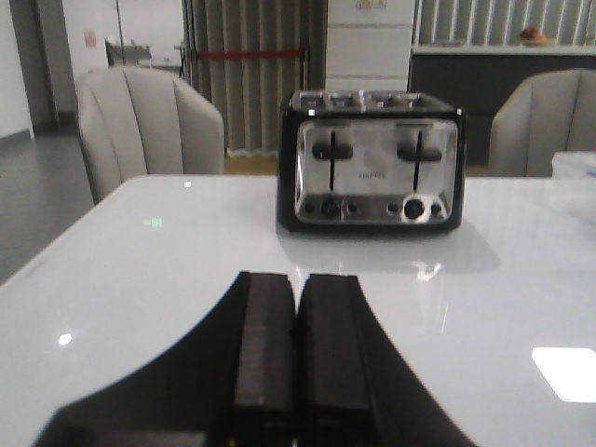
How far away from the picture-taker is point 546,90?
1.613 meters

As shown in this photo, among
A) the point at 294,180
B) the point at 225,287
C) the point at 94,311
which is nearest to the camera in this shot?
the point at 94,311

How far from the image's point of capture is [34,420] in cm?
34.1

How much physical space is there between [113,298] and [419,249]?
38.9 centimetres

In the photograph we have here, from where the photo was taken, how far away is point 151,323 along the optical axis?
457mm

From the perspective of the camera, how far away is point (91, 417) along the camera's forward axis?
0.202 feet

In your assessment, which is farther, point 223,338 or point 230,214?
point 230,214

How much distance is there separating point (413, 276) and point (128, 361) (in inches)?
12.83

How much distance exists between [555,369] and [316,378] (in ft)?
1.329

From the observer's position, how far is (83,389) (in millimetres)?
371

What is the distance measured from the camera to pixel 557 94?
1609mm

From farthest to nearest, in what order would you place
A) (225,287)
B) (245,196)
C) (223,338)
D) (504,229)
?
(245,196)
(504,229)
(225,287)
(223,338)

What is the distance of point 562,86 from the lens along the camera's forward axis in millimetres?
1606

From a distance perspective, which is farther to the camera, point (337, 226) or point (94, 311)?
point (337, 226)

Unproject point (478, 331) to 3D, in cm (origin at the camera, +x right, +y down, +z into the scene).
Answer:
(17.5, 12.5, 44.9)

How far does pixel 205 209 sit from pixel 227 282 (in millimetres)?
252

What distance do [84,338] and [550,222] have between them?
666 mm

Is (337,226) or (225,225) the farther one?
(225,225)

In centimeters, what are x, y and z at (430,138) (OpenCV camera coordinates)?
(17.6, -8.6, 61.0)

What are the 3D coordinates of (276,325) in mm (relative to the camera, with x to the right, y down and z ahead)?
(-5, 25, 94)

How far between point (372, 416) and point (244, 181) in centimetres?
84.5

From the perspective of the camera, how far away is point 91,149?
134.0cm

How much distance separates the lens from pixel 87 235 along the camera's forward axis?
2.145 feet
